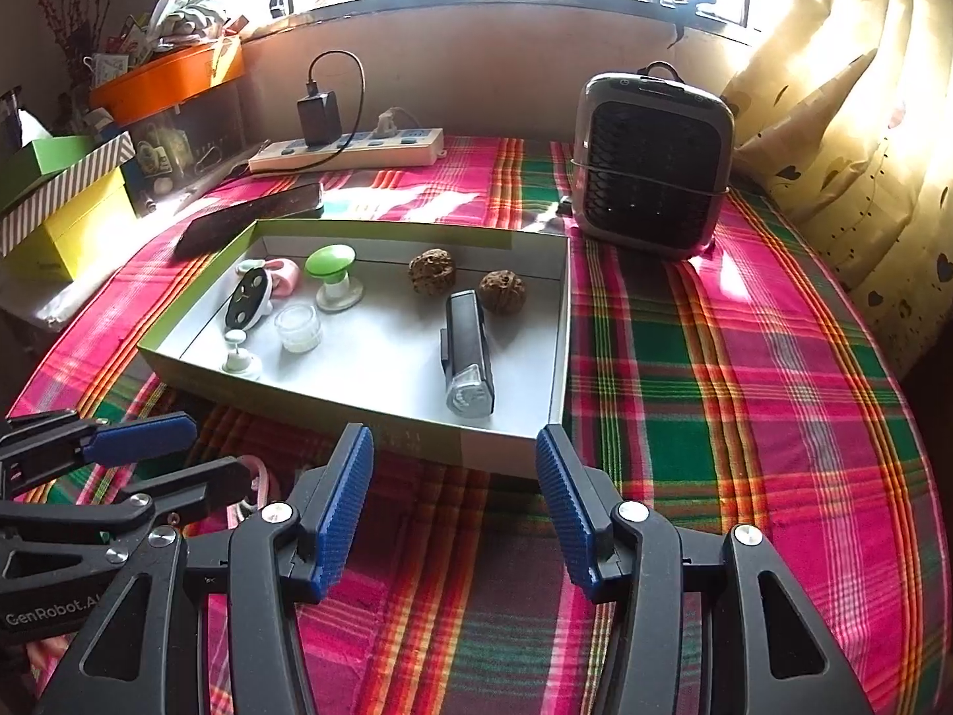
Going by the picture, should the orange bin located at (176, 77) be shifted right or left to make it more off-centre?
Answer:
Left.
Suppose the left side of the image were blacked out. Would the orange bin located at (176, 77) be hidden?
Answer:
Yes.
